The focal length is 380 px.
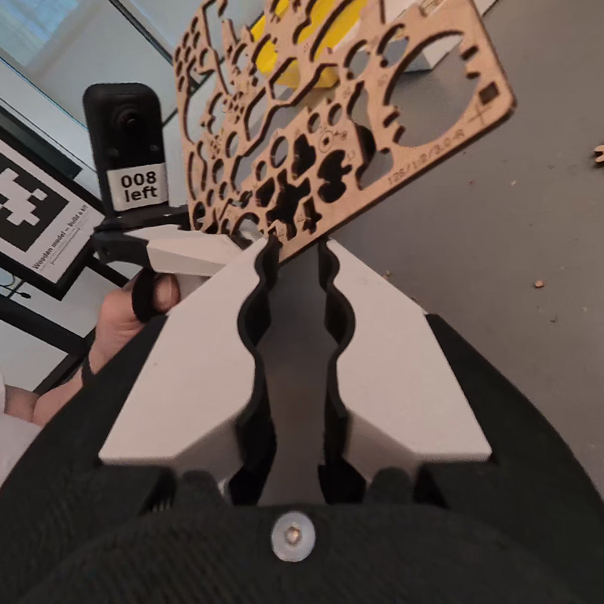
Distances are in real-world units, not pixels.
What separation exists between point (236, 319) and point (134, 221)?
16.6 centimetres

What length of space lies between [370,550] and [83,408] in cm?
5.6

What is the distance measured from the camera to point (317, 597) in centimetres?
4.8

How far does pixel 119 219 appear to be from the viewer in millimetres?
238

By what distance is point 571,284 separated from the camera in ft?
0.444

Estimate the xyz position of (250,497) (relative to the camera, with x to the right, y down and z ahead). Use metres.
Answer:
(-0.023, 0.086, 0.181)

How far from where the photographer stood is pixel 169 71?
2417 mm

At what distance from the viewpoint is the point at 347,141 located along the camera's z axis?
0.116 m

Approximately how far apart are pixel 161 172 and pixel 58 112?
2741 mm

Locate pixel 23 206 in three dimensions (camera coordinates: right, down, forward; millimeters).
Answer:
(-523, -186, 700)

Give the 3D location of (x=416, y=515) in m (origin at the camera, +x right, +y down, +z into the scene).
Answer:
(0.016, 0.029, 0.055)

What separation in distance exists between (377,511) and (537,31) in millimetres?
303

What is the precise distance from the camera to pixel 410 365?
0.269ft

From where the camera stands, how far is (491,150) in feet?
0.656

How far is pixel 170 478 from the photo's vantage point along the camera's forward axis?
65 mm

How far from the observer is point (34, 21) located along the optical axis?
6.961ft
